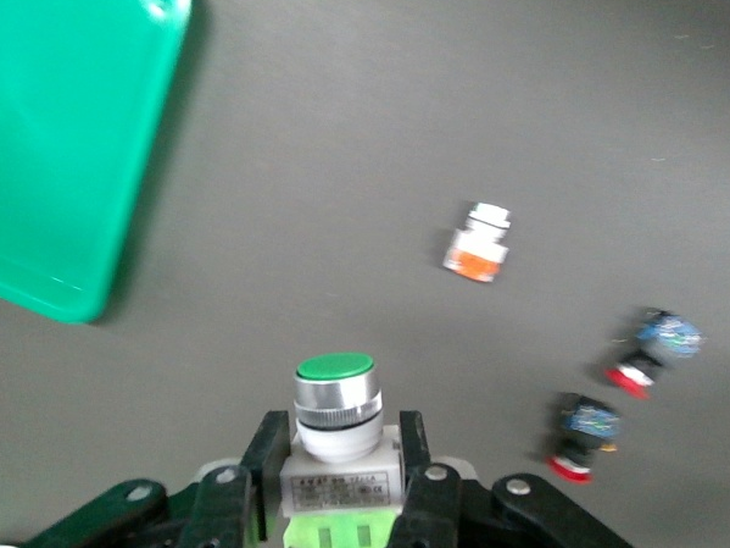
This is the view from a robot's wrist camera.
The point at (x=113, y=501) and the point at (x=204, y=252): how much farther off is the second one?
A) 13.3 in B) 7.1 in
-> A
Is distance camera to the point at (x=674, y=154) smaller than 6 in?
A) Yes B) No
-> B
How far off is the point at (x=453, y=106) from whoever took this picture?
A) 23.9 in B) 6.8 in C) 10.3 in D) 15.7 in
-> D
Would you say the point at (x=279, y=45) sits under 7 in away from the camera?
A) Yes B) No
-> B
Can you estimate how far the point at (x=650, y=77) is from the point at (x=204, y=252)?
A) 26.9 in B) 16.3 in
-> B
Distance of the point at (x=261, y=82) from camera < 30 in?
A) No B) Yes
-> B
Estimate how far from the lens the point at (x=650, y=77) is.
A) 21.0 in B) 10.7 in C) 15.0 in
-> C
